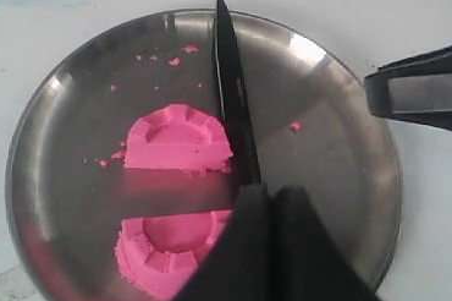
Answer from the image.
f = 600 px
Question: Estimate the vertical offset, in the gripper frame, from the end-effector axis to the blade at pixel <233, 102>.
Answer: 109 mm down

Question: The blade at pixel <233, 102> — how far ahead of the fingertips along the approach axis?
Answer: 312 mm

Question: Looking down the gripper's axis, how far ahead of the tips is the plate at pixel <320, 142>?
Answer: 297 mm

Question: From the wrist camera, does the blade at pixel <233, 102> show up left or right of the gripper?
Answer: left

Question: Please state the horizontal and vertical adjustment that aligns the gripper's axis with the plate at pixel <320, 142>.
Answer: 39 mm right; 135 mm down

